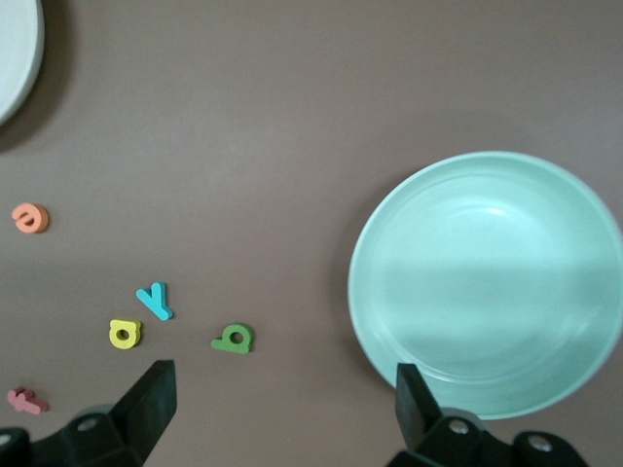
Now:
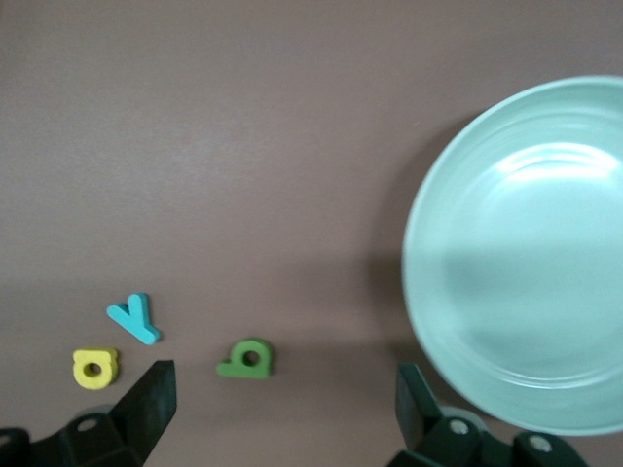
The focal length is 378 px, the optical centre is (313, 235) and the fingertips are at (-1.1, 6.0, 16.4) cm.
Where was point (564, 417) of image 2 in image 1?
[469, 405]
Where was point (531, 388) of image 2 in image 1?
[447, 382]
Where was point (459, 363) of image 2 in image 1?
[391, 357]
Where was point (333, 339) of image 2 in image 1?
[299, 329]
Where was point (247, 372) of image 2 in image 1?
[233, 347]
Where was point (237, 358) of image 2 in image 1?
[226, 336]
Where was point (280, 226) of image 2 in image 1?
[266, 240]
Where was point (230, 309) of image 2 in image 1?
[224, 300]
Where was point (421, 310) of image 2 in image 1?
[361, 314]
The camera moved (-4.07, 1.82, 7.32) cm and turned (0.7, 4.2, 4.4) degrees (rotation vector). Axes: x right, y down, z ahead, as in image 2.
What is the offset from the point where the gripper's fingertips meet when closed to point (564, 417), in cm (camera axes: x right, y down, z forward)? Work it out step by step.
In image 1: (469, 405)
Lens distortion: small
Without the rotation = (469, 405) rotated by (-0.7, -4.2, -4.4) degrees = (451, 395)
Shift in x = 451 - 564 = -113 px
Pixels from centre = 451 - 313 = 138 px
Depth = (focal length * move right - pixels from centre * move ahead) / shift = (378 * (-4.07) - 138 * 7.32) / (-113) = (-1538.46 - 1010.16) / (-113) = -2548.62 / (-113) = 22.6 cm
Right of the camera ≈ 15.2 cm
Down from the camera ≈ 11.1 cm
From the fingertips = (right, down, depth) - fingertips = (15.2, 11.1, 22.6) - (-1.1, 6.0, 16.4) = (16.3, 5.1, 6.2) cm
Between the fingers? no
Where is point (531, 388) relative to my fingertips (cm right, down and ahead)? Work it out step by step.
In image 1: (447, 382)
Lens distortion: small
Without the rotation = (447, 382) rotated by (-0.7, -4.2, -4.4) degrees = (428, 374)
Shift in x = 428 - 531 = -103 px
Pixels from centre = 428 - 313 = 115 px
Depth = (focal length * move right - pixels from centre * move ahead) / shift = (378 * (-4.07) - 115 * 7.32) / (-103) = (-1538.46 - 841.8) / (-103) = -2380.26 / (-103) = 23.1 cm
Right of the camera ≈ 13.5 cm
Down from the camera ≈ 9.5 cm
From the fingertips = (right, down, depth) - fingertips = (13.5, 9.5, 23.1) - (-1.1, 6.0, 16.4) = (14.6, 3.5, 6.7) cm
Between the fingers? no
